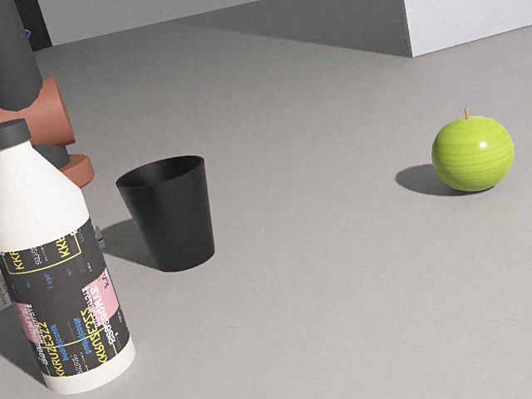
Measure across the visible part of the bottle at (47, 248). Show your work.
Actual span: about 19.5 cm
Edges: (4, 122), (94, 387)
Span in pixels = sqrt((94 - 4)^2 + (387 - 122)^2) = 280 px
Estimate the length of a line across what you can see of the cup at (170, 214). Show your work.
Actual span: about 7.1 cm
Edges: (136, 224), (209, 205)
Span in pixels = sqrt((209 - 136)^2 + (224 - 205)^2) = 75 px
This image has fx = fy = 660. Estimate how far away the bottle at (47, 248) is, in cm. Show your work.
Depth = focal length * actual span / span in pixels = 660 * 19.5 / 280 = 46.0 cm
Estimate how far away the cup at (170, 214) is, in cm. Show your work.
Depth = focal length * actual span / span in pixels = 660 * 7.1 / 75 = 62.5 cm
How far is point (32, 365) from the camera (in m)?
0.528
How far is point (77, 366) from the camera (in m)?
0.467
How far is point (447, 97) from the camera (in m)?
1.021
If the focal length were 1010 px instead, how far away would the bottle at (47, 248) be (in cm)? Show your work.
Depth = focal length * actual span / span in pixels = 1010 * 19.5 / 280 = 70.3 cm
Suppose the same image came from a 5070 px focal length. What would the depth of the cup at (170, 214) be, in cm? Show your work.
Depth = focal length * actual span / span in pixels = 5070 * 7.1 / 75 = 480.0 cm
